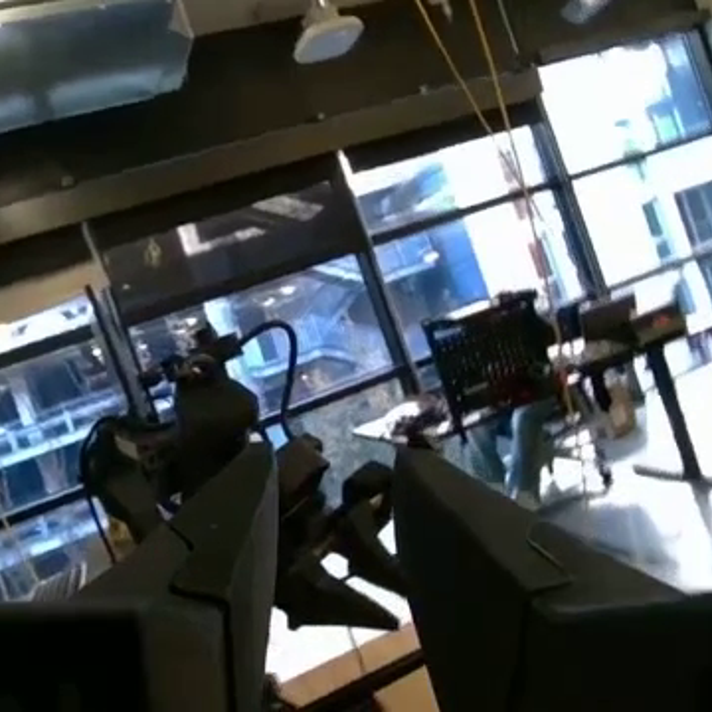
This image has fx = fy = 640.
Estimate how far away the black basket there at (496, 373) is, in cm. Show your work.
True span ≈ 40.4 cm
Endpoints: (478, 312), (507, 408)
Apparent span = √((507 − 478)² + (408 − 312)²) = 100 px
Distance = focal length × true span ÷ apparent span = 640 × 40.4 ÷ 100 = 258.6 cm
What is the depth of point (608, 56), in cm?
459.5
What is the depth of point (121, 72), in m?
3.232
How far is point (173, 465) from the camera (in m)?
0.563
